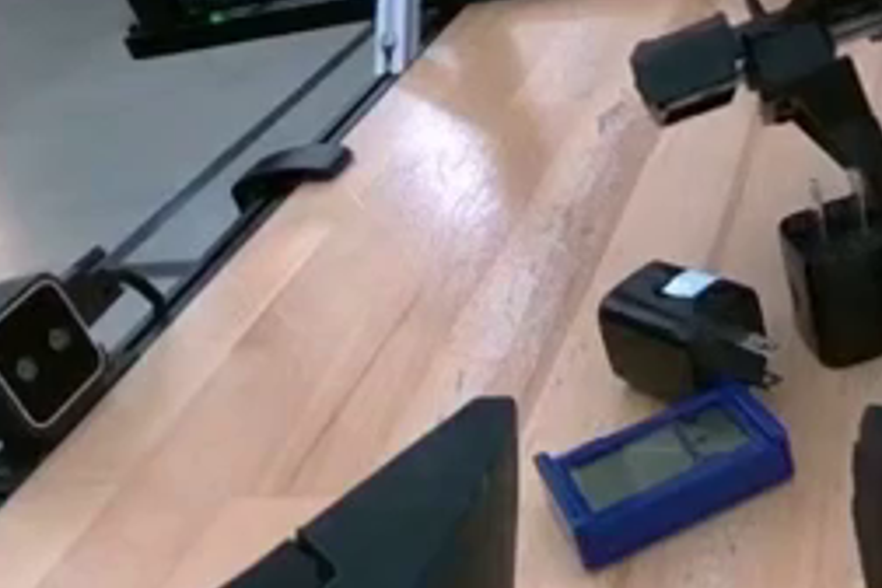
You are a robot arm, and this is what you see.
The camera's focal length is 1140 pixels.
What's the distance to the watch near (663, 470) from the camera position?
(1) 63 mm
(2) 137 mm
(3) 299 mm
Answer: 3
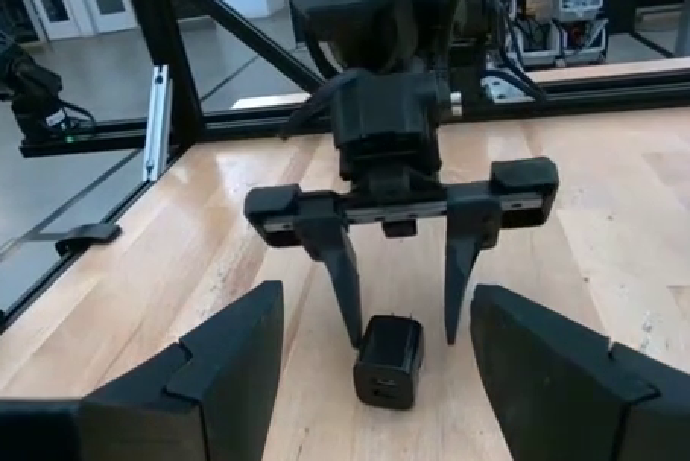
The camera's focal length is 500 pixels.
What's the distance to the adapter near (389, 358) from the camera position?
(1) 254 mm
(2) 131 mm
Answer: 1
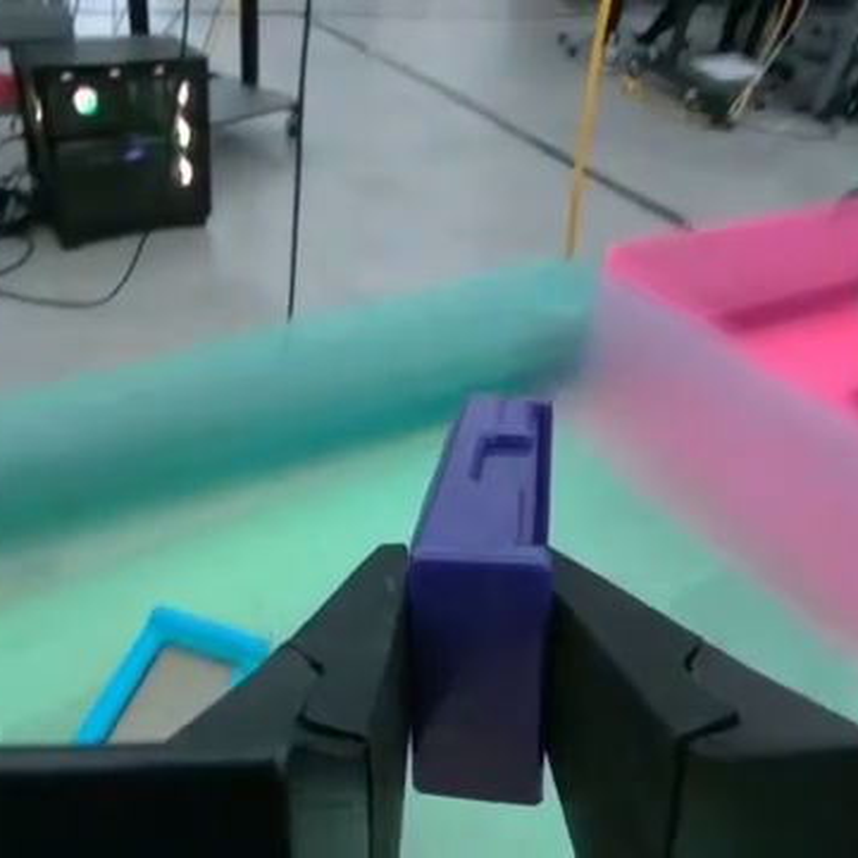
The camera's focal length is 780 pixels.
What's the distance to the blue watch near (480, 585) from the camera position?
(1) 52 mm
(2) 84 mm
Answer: 2
